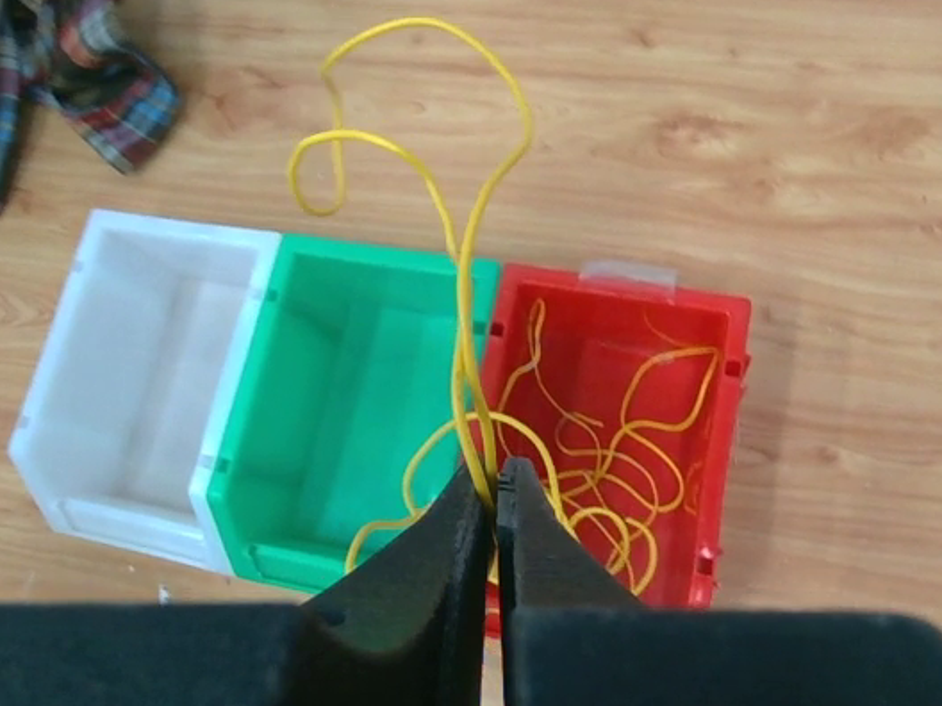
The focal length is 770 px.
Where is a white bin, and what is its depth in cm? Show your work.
Pixel: (141, 361)
Opposite edges: (115, 545), (162, 220)
Size in the image = √((162 - 115)² + (545 - 220)²) = 328 px
Physical size ≈ 18.2 cm
Depth = focal length × physical size / size in the image = 770 × 18.2 / 328 = 42.7 cm
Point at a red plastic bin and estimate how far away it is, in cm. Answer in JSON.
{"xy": [614, 321], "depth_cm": 39.8}
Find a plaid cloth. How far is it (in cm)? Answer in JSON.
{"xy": [6, 13], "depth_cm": 52.9}
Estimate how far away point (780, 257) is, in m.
0.434
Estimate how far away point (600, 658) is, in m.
0.032
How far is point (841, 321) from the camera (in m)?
0.420
